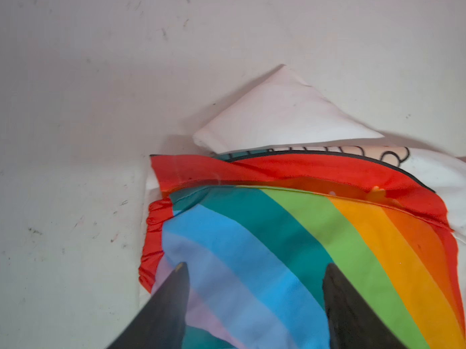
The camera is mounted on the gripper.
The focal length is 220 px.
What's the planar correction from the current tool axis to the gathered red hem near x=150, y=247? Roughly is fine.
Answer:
Shift 9 cm to the left and 8 cm down.
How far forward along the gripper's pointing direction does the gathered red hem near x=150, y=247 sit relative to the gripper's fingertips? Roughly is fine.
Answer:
Roughly 8 cm.
